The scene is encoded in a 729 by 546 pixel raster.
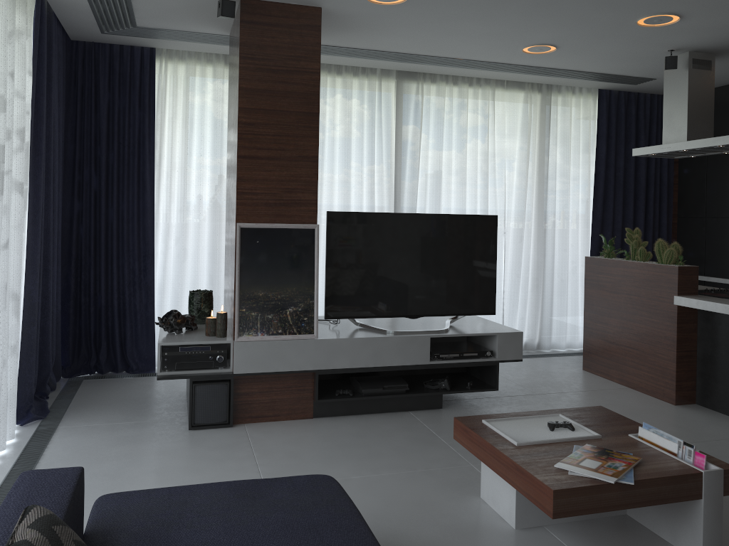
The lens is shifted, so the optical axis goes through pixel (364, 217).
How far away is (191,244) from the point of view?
515cm

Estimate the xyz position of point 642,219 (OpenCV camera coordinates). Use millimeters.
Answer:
(2762, 24, 6249)

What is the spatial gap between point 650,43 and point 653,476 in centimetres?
330

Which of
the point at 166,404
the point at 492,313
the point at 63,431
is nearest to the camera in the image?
the point at 63,431

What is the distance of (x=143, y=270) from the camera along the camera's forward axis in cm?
497

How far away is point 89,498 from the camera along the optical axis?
2747mm

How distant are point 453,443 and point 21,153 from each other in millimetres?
2859

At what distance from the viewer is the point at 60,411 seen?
392cm

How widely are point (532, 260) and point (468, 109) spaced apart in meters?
1.57

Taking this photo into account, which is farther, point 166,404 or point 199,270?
point 199,270

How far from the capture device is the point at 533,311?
6015 mm

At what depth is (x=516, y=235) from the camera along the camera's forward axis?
19.5 feet

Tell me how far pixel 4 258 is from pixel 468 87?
13.3 ft

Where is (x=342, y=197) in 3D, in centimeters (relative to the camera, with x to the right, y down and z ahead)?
(-20, -17, 549)

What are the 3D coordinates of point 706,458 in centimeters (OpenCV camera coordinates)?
(133, 95, 245)

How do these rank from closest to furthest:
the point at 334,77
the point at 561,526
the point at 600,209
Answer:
the point at 561,526, the point at 334,77, the point at 600,209

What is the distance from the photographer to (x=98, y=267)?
490cm

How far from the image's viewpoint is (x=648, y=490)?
225 centimetres

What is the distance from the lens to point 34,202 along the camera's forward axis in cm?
381

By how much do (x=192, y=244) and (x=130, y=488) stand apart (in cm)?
253

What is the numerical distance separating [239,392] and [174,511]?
178cm

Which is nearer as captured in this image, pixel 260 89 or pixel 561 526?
pixel 561 526

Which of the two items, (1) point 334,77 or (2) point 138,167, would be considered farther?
(1) point 334,77
